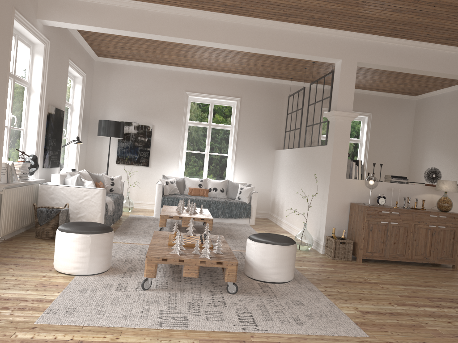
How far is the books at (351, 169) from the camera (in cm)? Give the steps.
Edges: (353, 161), (351, 178)
Physical span ≈ 25.8 cm
Span in pixels = √((353 − 351)² + (178 − 161)²) = 17 px
Focal length ≈ 400 px
Depth = focal length × physical span / span in pixels = 400 × 25.8 / 17 = 607.1 cm
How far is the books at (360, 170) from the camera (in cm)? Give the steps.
Edges: (360, 160), (360, 179)
Physical span ≈ 27.4 cm
Span in pixels = 179 − 160 = 19 px
Depth = focal length × physical span / span in pixels = 400 × 27.4 / 19 = 576.8 cm
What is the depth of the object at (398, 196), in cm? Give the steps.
Edges: (401, 189), (396, 208)
Physical span ≈ 27.5 cm
Span in pixels = √((401 − 396)² + (208 − 189)²) = 20 px
Depth = focal length × physical span / span in pixels = 400 × 27.5 / 20 = 550.0 cm
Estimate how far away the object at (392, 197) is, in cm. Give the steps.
Edges: (393, 187), (390, 206)
Physical span ≈ 26.2 cm
Span in pixels = √((393 − 390)² + (206 − 187)²) = 19 px
Depth = focal length × physical span / span in pixels = 400 × 26.2 / 19 = 551.6 cm
